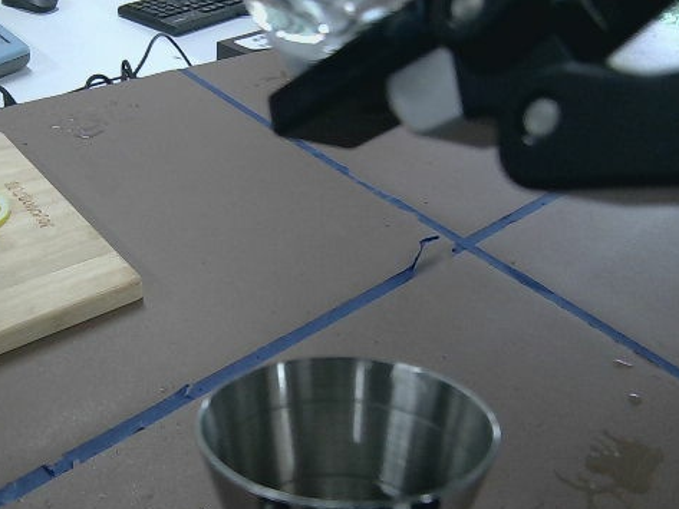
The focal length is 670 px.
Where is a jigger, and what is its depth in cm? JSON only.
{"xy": [348, 463], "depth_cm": 14.0}
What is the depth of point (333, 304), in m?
0.452
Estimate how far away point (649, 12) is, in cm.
10.6
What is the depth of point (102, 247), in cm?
45.2
